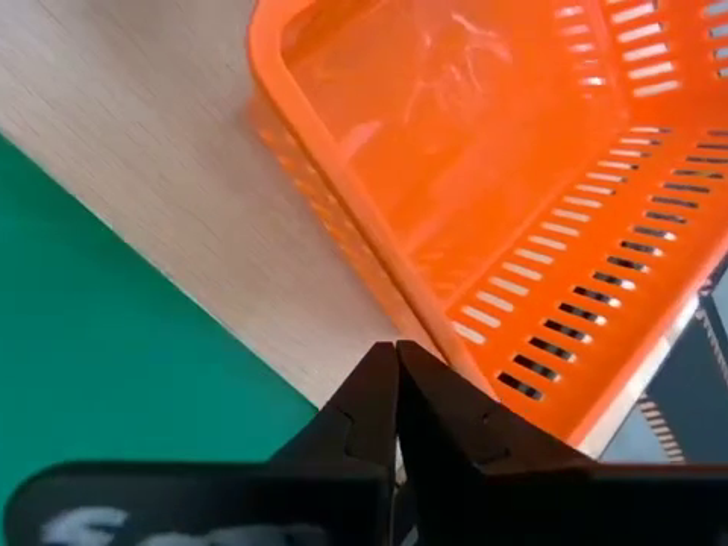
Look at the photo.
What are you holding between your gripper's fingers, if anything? Nothing that can be seen
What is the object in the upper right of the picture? A plastic basket with slots
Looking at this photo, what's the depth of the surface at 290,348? 5.2 inches
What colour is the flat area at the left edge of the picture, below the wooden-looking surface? Green
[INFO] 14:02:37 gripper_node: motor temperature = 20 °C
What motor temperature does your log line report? The log line reports a motor temperature of 20 °C.
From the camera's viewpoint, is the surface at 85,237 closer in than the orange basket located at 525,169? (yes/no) Yes
